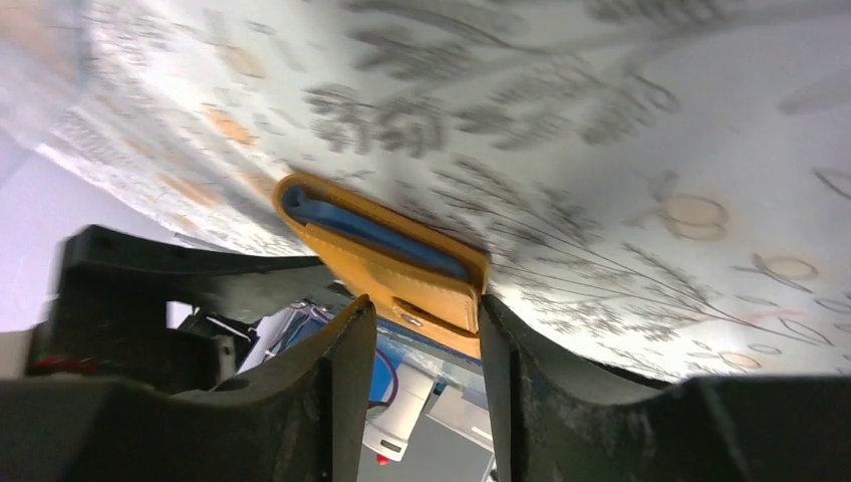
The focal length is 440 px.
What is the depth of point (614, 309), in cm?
12.7
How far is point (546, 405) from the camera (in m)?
0.065
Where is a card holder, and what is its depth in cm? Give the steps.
Location: (423, 295)
Edge pixels: (278, 213), (476, 304)
Size in the image = sqrt((476 - 278)**2 + (304 - 213)**2) = 218 px
Actual size ~ 7.8 cm
Depth = focal length * actual size / size in the image = 440 * 7.8 / 218 = 15.7 cm
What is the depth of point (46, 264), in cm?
66.7
